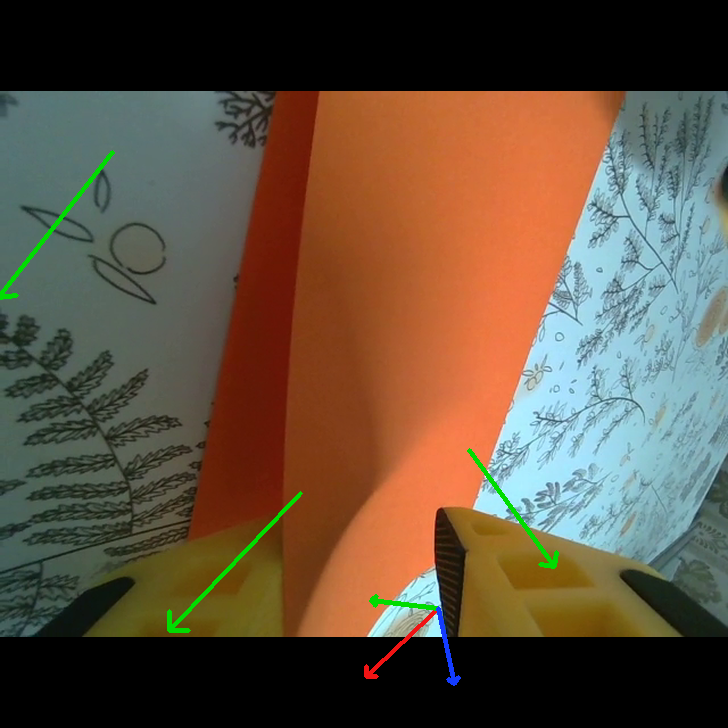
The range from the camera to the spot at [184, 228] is 2.6 inches.
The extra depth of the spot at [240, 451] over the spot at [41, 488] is 0.8 inches.
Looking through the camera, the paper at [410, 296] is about 3.8 inches away.
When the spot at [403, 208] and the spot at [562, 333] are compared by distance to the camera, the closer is the spot at [403, 208].
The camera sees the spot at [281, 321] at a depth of 3.2 inches.
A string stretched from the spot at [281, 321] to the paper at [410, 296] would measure 1.2 inches.
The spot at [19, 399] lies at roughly 2.4 inches from the camera.
